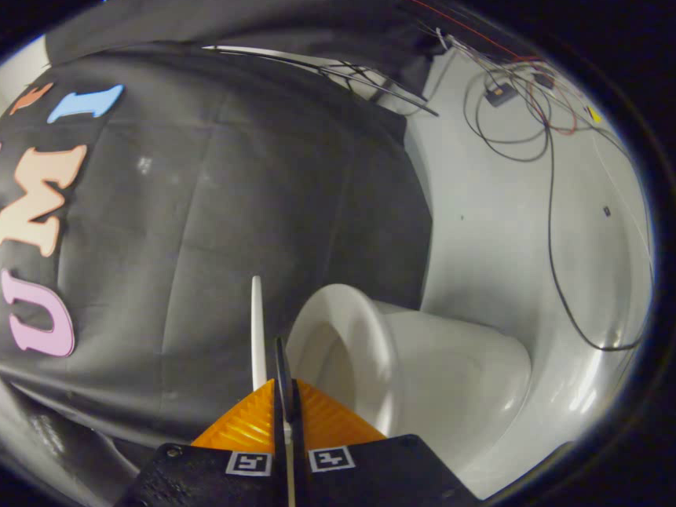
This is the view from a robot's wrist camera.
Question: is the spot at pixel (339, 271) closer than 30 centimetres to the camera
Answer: No

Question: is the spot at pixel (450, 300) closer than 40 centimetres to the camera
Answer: No

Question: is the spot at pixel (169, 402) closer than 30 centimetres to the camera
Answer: No

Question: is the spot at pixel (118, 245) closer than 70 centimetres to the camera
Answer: Yes

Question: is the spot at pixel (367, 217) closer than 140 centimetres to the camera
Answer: Yes

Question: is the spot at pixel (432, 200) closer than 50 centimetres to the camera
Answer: No

